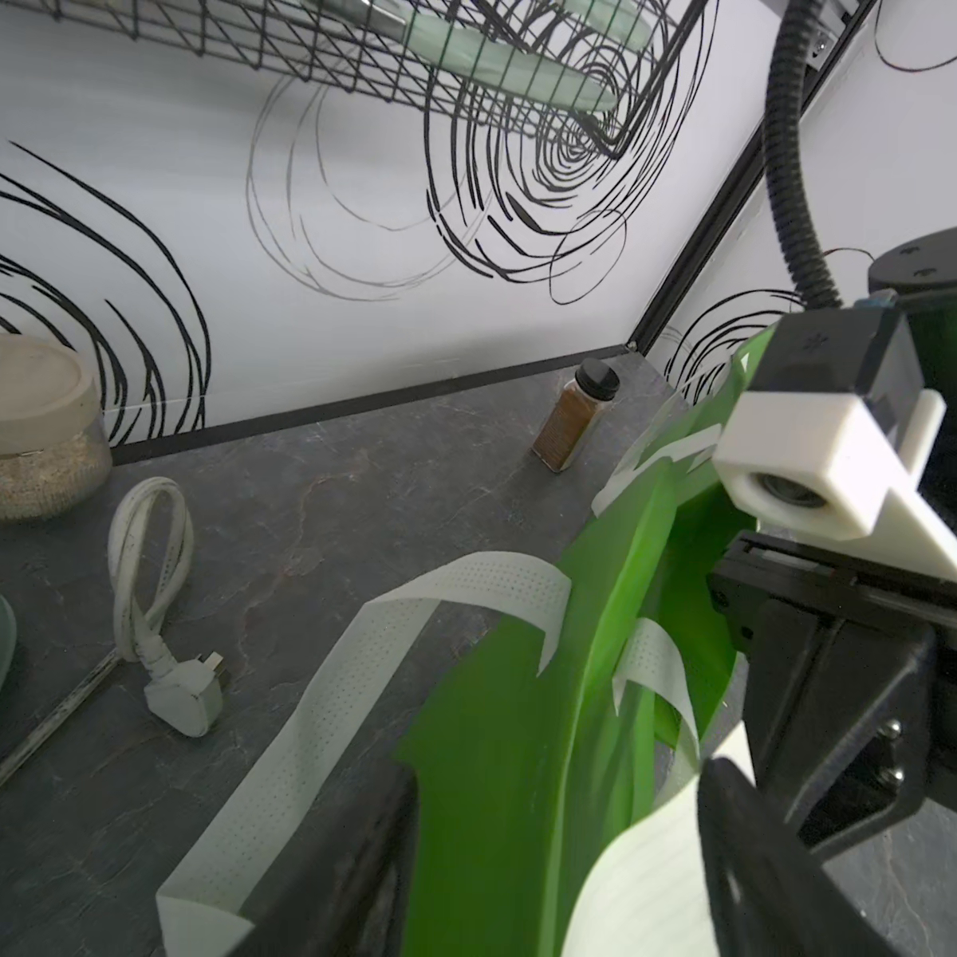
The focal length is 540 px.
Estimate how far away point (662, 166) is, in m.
0.603
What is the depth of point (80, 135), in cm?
27.2
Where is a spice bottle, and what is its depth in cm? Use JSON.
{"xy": [585, 396], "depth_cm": 50.0}
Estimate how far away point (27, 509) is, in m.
0.296
